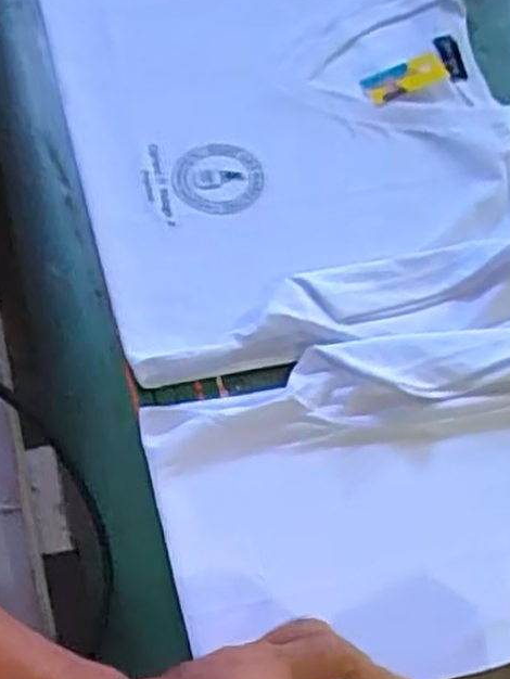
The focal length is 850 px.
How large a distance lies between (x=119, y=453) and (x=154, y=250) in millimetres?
182

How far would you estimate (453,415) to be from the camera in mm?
609

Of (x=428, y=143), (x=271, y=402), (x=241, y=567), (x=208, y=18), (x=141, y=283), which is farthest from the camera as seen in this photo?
(x=208, y=18)

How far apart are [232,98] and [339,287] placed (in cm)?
20.9

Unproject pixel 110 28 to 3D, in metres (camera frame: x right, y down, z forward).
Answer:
(-0.131, -0.267, 0.827)

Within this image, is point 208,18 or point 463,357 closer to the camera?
point 463,357

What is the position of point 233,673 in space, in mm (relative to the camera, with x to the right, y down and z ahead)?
(-11, 170, 411)

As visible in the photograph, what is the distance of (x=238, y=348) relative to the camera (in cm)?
63.2

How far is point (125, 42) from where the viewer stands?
814mm

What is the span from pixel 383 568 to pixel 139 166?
395 mm

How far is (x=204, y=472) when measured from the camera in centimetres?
57.4

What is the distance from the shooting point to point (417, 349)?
632 millimetres

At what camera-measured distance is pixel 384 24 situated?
0.836 m

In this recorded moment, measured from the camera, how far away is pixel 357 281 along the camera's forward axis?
67.6 cm

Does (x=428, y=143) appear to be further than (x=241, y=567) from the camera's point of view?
Yes

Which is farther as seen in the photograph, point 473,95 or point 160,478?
point 473,95

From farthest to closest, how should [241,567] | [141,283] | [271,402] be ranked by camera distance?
[141,283]
[271,402]
[241,567]

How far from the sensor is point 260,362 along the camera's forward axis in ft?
2.078

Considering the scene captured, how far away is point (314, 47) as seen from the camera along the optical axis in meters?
0.825

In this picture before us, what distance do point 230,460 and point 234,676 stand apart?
0.635ft

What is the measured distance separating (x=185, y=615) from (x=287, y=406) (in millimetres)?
166

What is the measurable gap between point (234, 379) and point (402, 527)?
0.535 feet

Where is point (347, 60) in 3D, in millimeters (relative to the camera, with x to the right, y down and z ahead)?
(80, -236, 823)
